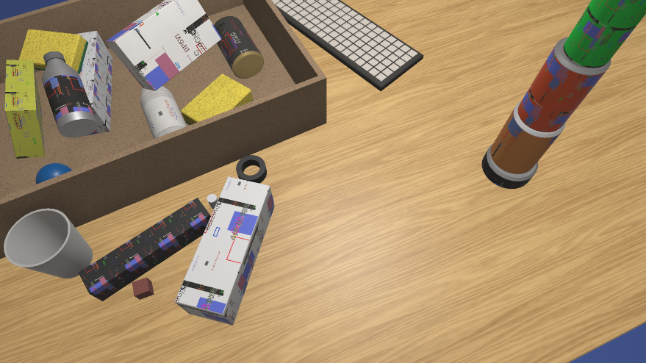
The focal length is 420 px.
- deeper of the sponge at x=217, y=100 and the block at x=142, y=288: The sponge
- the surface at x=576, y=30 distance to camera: 47.7 cm
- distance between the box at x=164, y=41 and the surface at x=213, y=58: 16.7 cm
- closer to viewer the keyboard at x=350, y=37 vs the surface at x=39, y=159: The surface at x=39, y=159
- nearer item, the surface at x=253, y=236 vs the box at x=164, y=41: The surface at x=253, y=236
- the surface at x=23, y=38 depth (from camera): 79.4 cm
